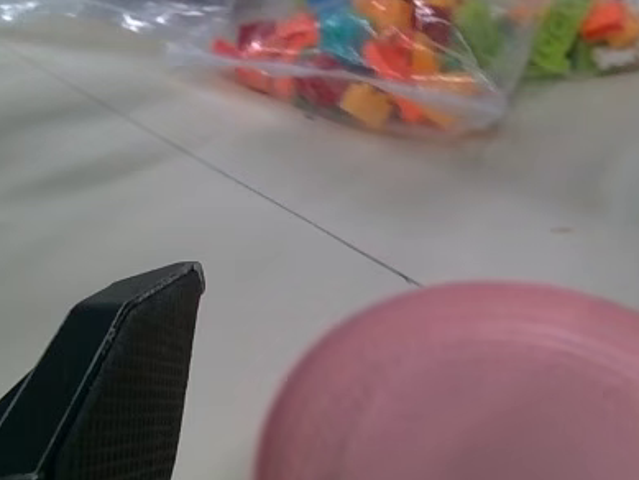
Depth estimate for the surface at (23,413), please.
63 mm.
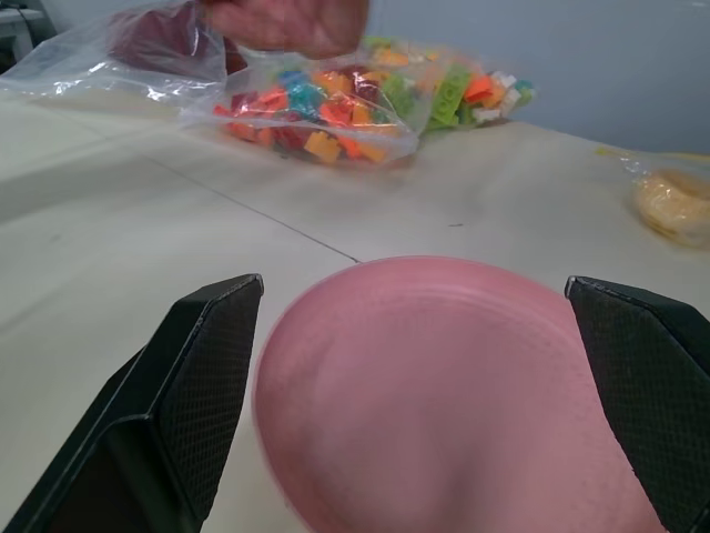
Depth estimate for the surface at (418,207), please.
393 mm.
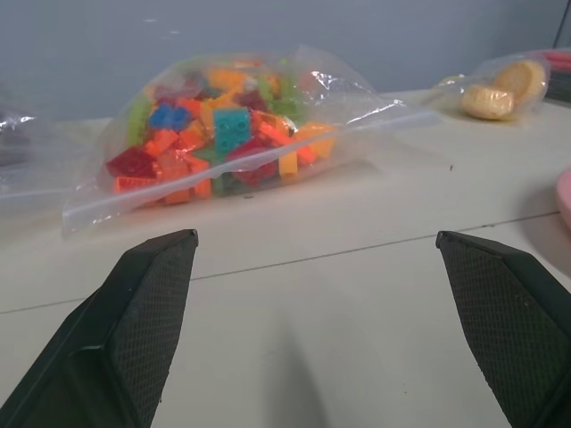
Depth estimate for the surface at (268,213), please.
262 mm.
